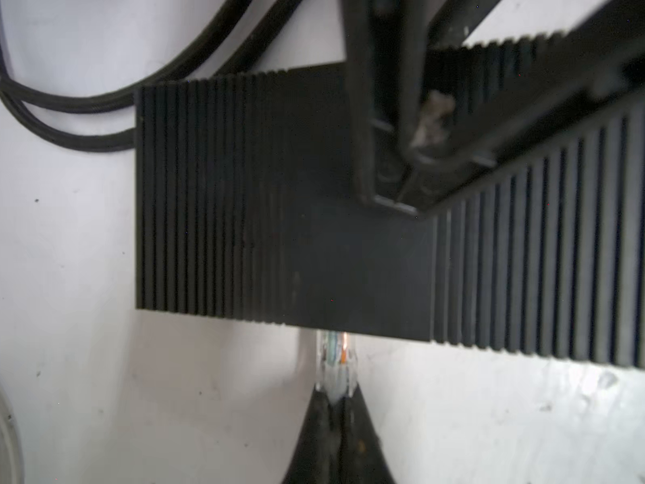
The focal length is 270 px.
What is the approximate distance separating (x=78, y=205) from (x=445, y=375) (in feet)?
0.56

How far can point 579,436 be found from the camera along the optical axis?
7.8cm

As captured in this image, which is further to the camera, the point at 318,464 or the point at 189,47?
the point at 189,47

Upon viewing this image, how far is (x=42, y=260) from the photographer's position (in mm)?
142

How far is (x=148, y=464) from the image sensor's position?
0.416ft

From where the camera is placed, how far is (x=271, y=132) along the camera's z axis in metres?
0.08

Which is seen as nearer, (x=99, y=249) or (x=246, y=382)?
(x=246, y=382)

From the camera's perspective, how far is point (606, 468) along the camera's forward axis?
0.08 m

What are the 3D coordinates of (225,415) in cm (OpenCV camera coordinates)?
(-3.9, 6.6, 11.3)

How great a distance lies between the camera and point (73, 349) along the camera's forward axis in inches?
5.44

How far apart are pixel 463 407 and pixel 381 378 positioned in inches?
1.05

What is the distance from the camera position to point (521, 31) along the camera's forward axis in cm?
7.8

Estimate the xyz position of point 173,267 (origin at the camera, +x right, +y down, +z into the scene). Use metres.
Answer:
(-0.045, 0.007, 0.084)

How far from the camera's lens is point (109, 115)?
0.12 meters

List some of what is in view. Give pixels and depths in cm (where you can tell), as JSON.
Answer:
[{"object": "clear plug", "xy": [336, 358]}, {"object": "white worktop", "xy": [54, 313], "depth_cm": 14.1}, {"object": "black ribbed switch", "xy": [284, 201], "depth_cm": 7.4}]

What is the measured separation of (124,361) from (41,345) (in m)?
0.06

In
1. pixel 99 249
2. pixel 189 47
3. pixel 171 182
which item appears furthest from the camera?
pixel 99 249

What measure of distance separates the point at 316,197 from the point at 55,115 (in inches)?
5.88
